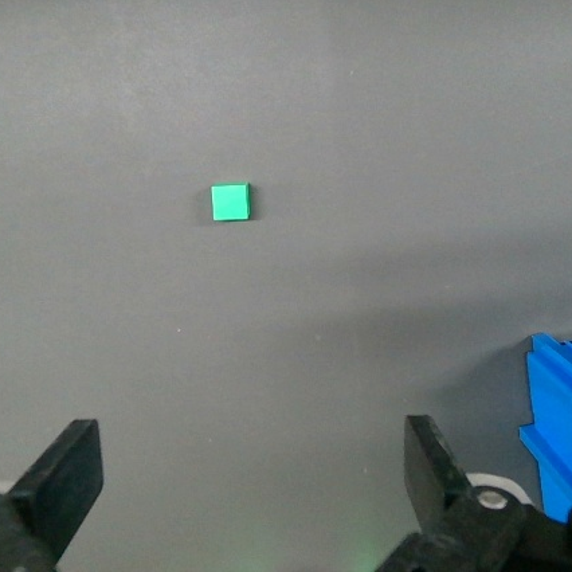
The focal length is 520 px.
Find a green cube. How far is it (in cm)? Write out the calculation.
Position in the image: (231, 199)
Endpoints: (213, 203), (249, 201)
Apparent size = sqrt((249 - 213)**2 + (203 - 201)**2) = 36 px
True size ~ 3.8 cm
Depth = focal length * true size / apparent size = 520 * 3.8 / 36 = 54.9 cm
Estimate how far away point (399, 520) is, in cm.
64.9
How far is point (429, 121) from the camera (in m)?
0.55
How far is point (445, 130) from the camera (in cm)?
54.7
